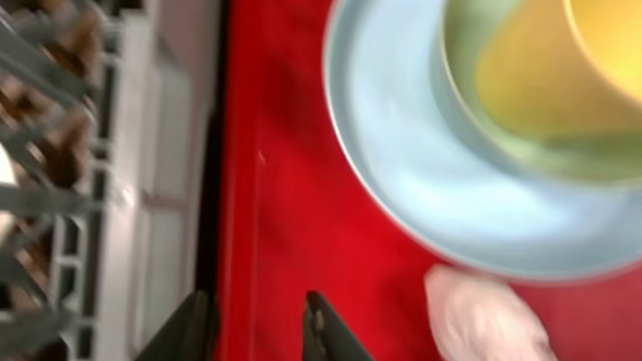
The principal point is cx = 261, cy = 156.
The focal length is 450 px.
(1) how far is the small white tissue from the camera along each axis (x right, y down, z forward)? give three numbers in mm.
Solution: (96, 75, 185)
